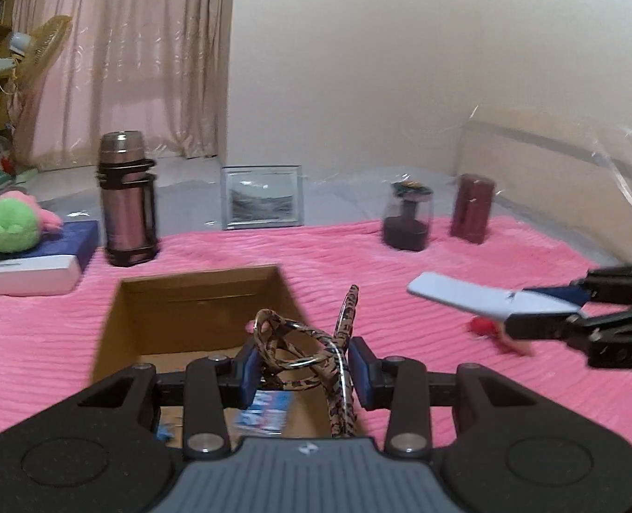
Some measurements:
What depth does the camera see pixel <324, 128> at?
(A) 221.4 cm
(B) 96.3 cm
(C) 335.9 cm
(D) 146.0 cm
D
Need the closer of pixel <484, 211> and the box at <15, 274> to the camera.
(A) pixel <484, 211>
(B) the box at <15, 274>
B
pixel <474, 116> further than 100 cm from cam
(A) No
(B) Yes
B
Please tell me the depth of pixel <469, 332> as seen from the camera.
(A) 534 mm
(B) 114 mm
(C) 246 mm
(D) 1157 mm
A
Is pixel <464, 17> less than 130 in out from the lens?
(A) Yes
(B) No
A
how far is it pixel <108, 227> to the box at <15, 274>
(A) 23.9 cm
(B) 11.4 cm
A
